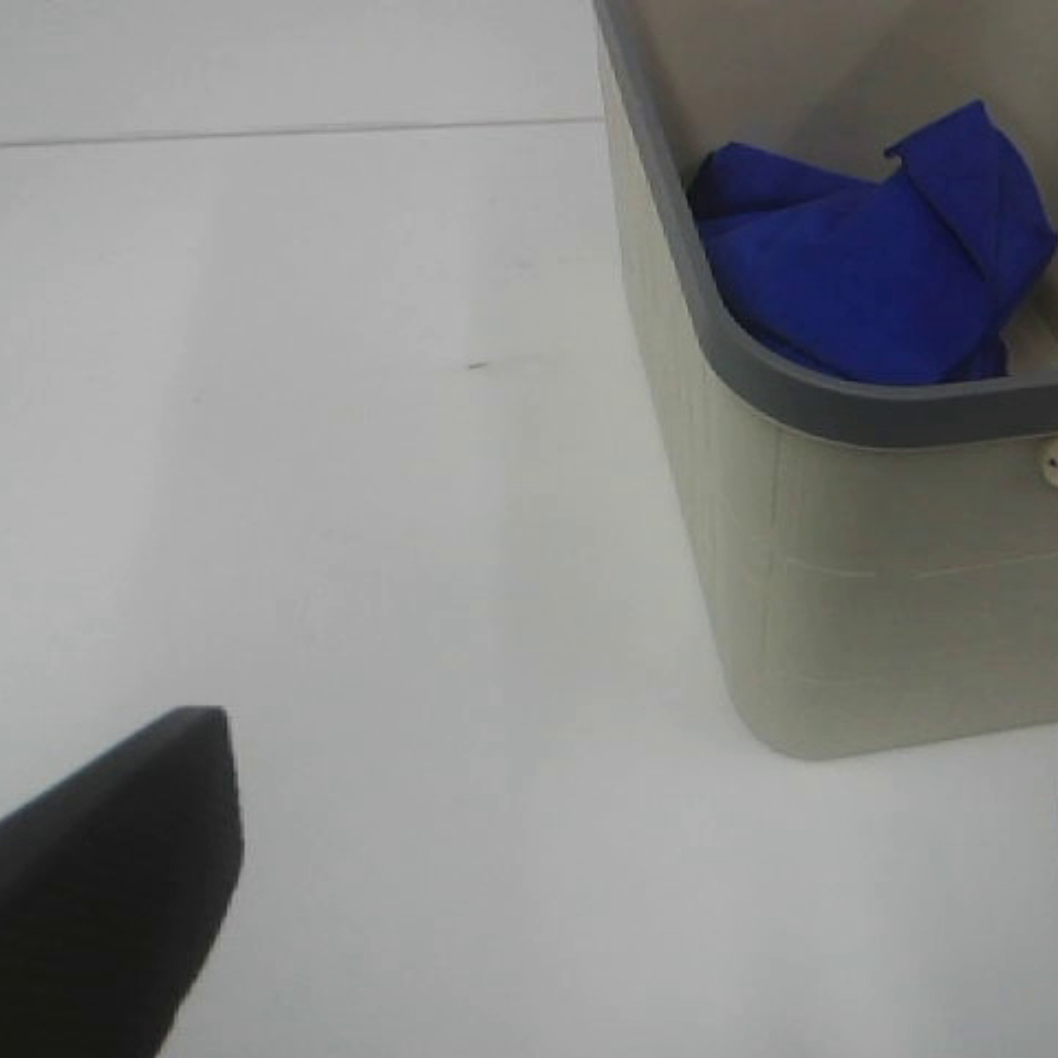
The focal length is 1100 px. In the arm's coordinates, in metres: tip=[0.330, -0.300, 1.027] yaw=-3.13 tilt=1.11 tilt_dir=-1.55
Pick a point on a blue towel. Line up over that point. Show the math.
Blue towel: pixel (878, 252)
Spot straight below the gripper: below the image
Gap right in the image ~ 0.108 m
Gap up in the image ~ 0.349 m
Image right, in the arm's axes = (cos(yaw), sin(yaw)) = (cos(-3.13), sin(-3.13)) = (-1.000, -0.012)
Image up, in the arm's axes = (-sin(yaw), cos(yaw)) = (0.012, -1.000)
Move = gap right * image right + gap up * image up = 0.108 * (-1.000, -0.012) + 0.349 * (0.012, -1.000) = (-0.104, -0.350) m
Target = tip + move = (0.330, -0.300) + (-0.104, -0.350) = (0.226, -0.650) m
Length of the move = sqrt((-0.104)**2 + (-0.350)**2) = 0.365 m
Lined up before the move (within 0.02 m)? 0.365 >= 0.02, so no
